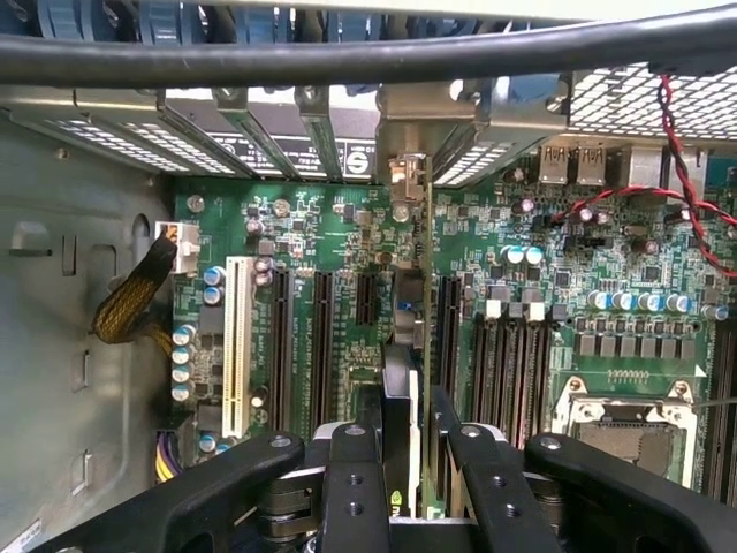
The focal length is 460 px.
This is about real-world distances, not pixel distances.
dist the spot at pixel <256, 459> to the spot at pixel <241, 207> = 151 mm.
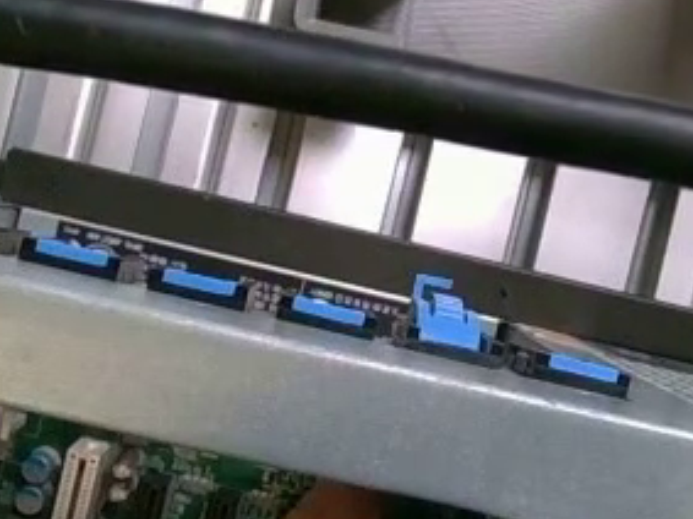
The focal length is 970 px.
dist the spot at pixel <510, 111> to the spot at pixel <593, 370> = 54 mm.
